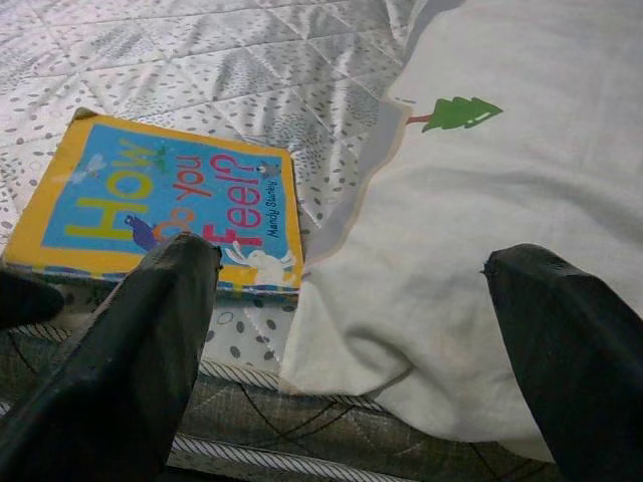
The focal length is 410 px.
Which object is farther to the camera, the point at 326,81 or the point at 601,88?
the point at 326,81

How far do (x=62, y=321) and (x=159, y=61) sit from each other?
32.6 centimetres

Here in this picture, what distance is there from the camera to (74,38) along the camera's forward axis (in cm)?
46.6

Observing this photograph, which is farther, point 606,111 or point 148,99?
point 148,99

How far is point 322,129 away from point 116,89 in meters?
0.214

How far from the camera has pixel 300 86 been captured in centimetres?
48.0

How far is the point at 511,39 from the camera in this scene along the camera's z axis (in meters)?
0.294

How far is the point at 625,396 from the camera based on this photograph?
59 mm

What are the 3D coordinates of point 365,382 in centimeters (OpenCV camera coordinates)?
(2.6, 8.6, 24.6)

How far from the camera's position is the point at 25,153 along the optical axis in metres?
0.341

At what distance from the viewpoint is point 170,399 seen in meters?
0.072

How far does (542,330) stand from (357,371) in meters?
0.183

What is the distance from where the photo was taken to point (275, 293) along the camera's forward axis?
0.956 feet

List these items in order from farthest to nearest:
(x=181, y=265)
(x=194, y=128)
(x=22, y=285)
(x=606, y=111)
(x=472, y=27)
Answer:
(x=194, y=128)
(x=472, y=27)
(x=606, y=111)
(x=22, y=285)
(x=181, y=265)

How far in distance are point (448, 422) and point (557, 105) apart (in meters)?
0.189

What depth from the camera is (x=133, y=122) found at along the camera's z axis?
0.366m

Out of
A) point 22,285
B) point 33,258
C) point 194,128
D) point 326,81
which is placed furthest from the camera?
point 326,81

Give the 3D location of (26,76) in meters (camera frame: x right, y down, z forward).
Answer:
(-0.294, -0.162, 0.407)

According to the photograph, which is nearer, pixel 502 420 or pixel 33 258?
pixel 502 420

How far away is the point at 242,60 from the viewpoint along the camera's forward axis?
49.3 cm

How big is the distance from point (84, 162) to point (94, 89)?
0.436ft

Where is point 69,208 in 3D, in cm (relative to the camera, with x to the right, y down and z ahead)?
(-18.1, -2.2, 29.2)

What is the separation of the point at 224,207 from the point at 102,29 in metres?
0.327
